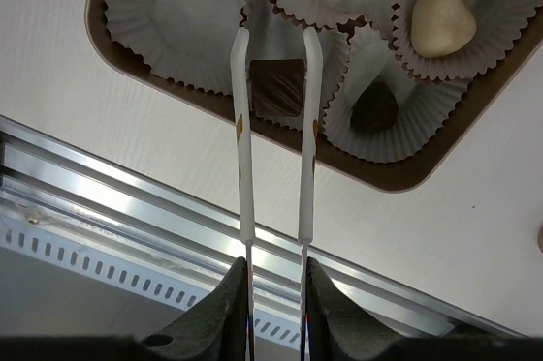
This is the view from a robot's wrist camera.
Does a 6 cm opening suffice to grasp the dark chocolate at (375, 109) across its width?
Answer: Yes
